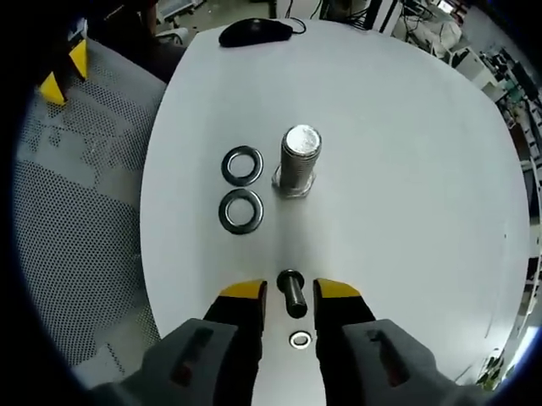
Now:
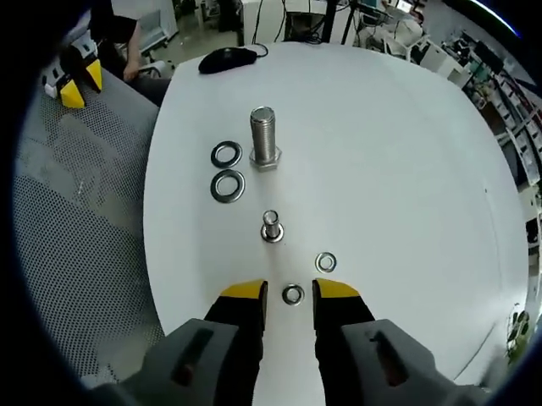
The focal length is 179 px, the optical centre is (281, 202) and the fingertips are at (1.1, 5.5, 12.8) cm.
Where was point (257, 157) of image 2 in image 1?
[282, 184]
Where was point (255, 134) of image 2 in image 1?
[286, 162]
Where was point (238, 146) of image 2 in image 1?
[258, 156]
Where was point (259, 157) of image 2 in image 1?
[286, 185]
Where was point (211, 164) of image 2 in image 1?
[221, 177]
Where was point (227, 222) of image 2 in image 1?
[235, 245]
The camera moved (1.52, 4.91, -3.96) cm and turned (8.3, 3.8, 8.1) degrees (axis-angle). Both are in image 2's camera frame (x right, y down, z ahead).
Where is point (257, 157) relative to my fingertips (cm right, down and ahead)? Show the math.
Same point in image 1: (282, 184)
Lens distortion: small
With the camera's turn undone = (282, 184) rotated by (-8.3, -3.8, -8.1) degrees = (269, 211)
Shift in y = 211 - 157 = 54 px
Pixels from centre = 211 - 202 = 9 px
Depth = (focal length · move down - pixels from centre · move ahead) / shift = (179 · 4.91 - 9 · (-3.96)) / 54 = (878.89 - (-35.64)) / 54 = 914.53 / 54 = 16.9 cm
Right of the camera ≈ -2.4 cm
Down from the camera ≈ -4.4 cm
From the fingertips = (right, down, depth) - fingertips = (-2.4, -4.4, 16.9) - (1.1, 5.5, 12.8) = (-3.5, -9.9, 4.1) cm
Between the fingers? no
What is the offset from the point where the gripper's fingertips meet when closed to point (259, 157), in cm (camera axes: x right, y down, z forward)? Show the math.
Same point in image 1: (286, 185)
Lens distortion: small
With the camera's turn undone = (286, 185) rotated by (-8.3, -3.8, -8.1) degrees = (274, 211)
Shift in y = 211 - 157 = 54 px
Pixels from centre = 211 - 202 = 9 px
Depth = (focal length · move down - pixels from centre · move ahead) / shift = (179 · 4.91 - 9 · (-3.96)) / 54 = (878.89 - (-35.64)) / 54 = 914.53 / 54 = 16.9 cm
Right of the camera ≈ -2.1 cm
Down from the camera ≈ -4.4 cm
From the fingertips = (right, down, depth) - fingertips = (-2.1, -4.4, 16.9) - (1.1, 5.5, 12.8) = (-3.2, -9.9, 4.1) cm
Between the fingers? no
